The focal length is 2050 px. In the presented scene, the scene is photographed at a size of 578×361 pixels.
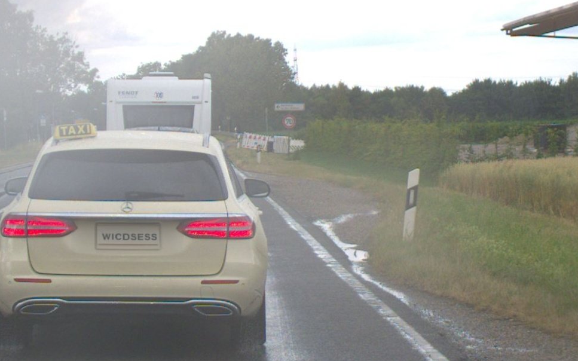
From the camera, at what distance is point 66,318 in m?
12.7

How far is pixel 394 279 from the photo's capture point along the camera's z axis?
66.0ft

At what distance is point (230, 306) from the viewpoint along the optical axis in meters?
12.7

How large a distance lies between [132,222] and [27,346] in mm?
1233

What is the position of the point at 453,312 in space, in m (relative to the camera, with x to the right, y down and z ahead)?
(1.34, 1.07, 16.83)

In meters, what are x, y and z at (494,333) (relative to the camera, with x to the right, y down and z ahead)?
(1.54, 1.14, 15.44)

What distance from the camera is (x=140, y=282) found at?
41.5 feet

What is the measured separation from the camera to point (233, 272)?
41.8ft

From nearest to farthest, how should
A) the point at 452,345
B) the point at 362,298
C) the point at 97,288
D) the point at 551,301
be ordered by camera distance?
the point at 97,288 → the point at 452,345 → the point at 551,301 → the point at 362,298

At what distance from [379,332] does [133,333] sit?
9.18 ft

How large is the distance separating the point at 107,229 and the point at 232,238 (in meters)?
0.78

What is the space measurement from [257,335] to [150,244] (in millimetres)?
874

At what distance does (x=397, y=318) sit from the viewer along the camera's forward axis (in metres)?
16.1

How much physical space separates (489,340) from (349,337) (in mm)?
1079

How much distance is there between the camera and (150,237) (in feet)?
42.0

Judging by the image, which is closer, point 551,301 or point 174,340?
point 174,340

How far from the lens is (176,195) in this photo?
42.1 ft

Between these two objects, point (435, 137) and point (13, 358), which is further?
point (435, 137)

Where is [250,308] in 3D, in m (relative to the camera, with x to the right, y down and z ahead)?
(-0.24, 0.79, 12.75)

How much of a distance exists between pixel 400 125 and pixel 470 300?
61.2 meters

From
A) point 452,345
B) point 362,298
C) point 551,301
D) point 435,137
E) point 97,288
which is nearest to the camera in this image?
point 97,288

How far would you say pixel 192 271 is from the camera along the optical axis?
1273cm

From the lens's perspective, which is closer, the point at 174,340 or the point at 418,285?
the point at 174,340
